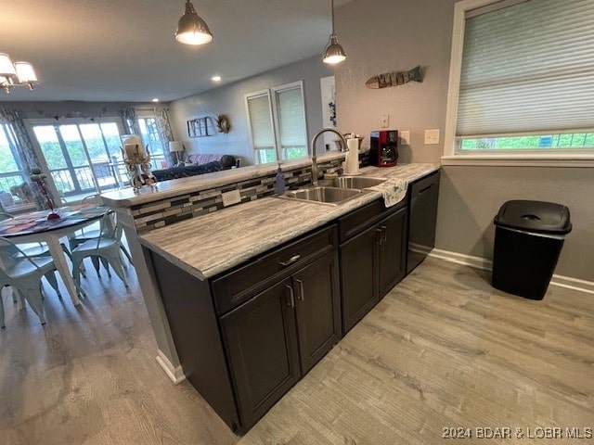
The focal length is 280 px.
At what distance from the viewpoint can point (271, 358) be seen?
1302 millimetres

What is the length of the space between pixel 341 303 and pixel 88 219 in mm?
2461

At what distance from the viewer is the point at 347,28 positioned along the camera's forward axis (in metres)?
2.67

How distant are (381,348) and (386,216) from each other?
0.85m

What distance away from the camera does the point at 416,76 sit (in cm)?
238

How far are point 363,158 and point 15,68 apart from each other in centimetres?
344

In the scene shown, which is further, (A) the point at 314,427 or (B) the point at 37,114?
(B) the point at 37,114

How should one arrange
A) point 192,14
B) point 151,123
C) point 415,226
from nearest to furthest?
point 192,14
point 415,226
point 151,123

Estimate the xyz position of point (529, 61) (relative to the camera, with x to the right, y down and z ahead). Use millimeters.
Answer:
(1646, -1140, 1965)

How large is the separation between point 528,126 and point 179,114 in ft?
27.3

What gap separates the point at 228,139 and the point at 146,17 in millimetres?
4370

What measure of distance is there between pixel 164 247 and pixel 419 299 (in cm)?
186

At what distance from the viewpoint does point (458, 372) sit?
1.53 metres

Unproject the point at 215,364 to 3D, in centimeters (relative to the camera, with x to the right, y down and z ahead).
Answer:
(-35, 62, 121)

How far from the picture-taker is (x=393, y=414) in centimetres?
133

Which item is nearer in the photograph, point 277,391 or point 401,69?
point 277,391

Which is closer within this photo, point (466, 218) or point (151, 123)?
point (466, 218)

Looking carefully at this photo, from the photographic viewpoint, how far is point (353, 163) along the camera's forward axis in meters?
2.35

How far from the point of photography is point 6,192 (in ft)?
20.6

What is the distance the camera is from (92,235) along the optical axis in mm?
3014

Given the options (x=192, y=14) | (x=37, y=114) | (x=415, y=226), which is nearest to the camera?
(x=192, y=14)

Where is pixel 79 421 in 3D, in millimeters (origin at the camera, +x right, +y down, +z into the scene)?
(-1144, 1046, 1459)

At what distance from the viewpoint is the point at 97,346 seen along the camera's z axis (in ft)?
6.61
